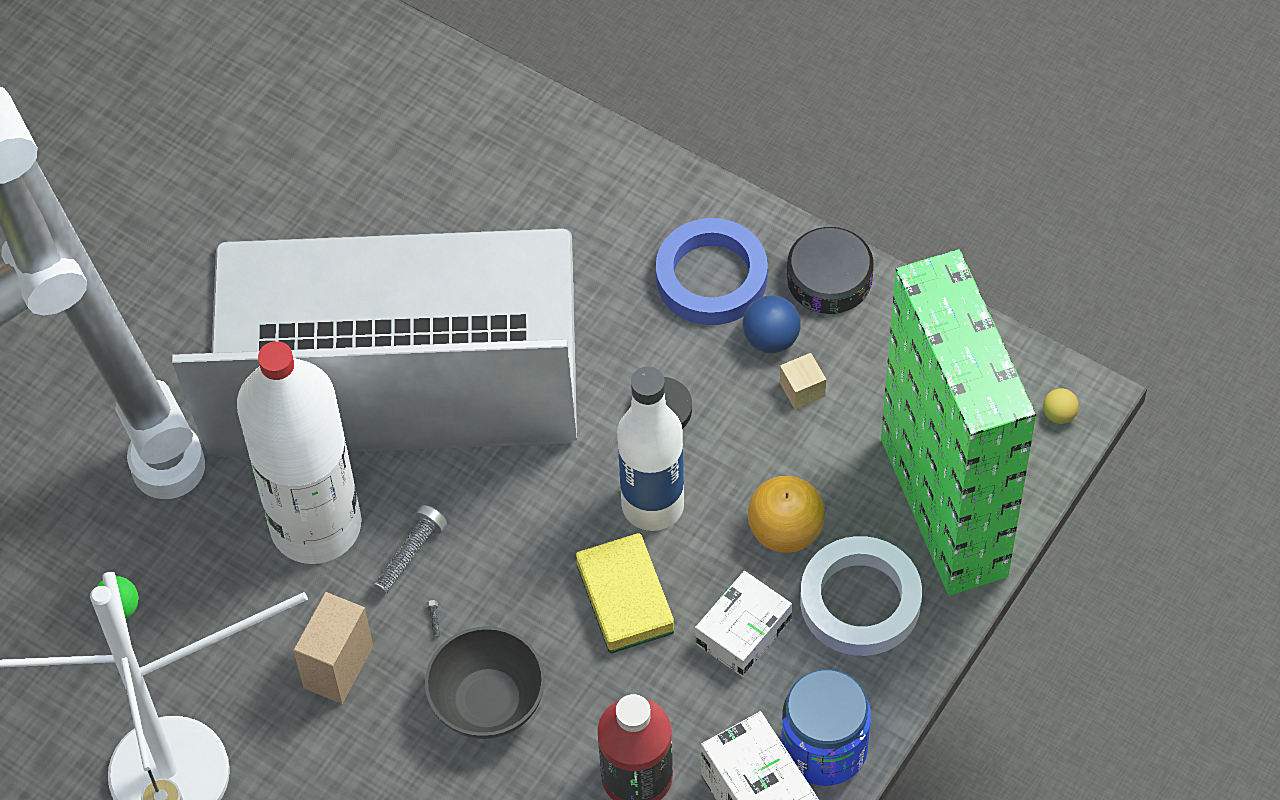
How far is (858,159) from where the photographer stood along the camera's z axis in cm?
398.0

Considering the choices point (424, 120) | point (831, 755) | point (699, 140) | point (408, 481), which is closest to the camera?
point (831, 755)

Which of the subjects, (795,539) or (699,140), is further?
(699,140)

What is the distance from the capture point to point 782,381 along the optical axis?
3.06 metres

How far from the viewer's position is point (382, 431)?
3.00 m

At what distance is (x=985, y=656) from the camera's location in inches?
142.90

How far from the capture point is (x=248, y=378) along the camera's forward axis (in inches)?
110.42

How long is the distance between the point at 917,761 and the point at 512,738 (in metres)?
0.80

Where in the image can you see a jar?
(826, 726)

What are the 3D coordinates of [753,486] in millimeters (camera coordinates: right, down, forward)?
(109, 83, 3020)

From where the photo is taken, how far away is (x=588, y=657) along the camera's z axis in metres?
2.93

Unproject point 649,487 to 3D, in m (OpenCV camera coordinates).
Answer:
(0.009, 0.081, 2.924)

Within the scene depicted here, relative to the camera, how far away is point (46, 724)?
2.91 m

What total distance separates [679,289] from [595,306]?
0.286 ft

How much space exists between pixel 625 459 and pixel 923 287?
1.090ft

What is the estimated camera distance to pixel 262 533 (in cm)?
300.7

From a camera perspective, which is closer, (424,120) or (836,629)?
(836,629)

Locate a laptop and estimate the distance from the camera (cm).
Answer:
(400, 311), 311.4 cm

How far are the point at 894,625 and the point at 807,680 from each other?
140 mm
